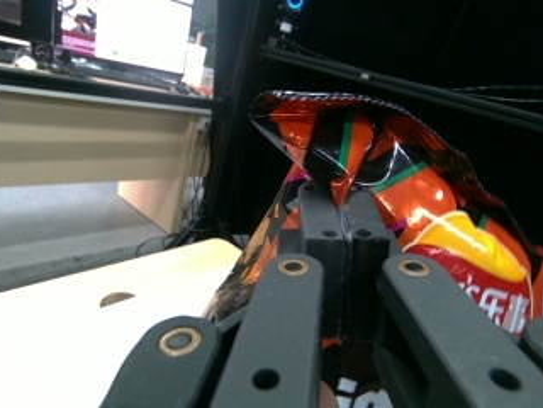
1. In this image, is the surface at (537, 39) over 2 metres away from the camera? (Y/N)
N.
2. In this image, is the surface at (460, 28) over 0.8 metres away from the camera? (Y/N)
Y.
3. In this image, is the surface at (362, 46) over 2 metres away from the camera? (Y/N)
N.
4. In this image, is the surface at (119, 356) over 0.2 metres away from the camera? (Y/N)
Y.
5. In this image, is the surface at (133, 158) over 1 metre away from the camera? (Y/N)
Y.
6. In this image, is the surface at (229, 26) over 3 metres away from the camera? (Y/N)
N.
